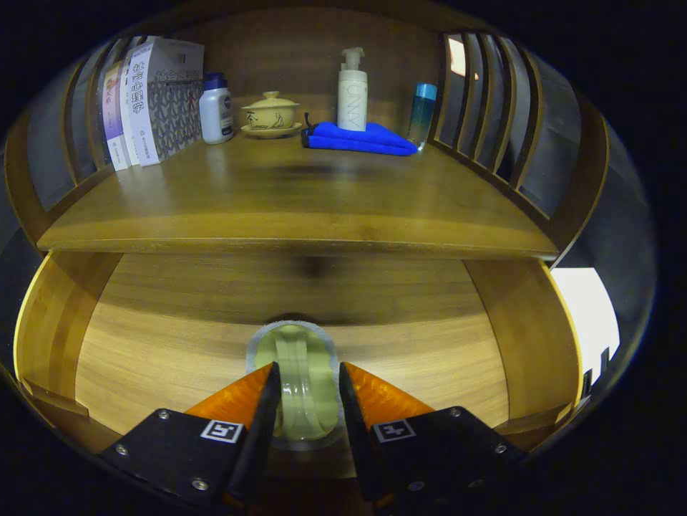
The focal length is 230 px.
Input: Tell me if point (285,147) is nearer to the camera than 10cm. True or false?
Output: False
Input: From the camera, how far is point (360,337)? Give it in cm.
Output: 20.3
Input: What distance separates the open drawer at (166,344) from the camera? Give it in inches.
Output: 6.2
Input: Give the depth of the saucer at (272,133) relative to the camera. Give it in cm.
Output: 26.1
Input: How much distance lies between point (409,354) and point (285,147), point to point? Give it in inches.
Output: 11.4
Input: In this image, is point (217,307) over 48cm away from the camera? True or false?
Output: False
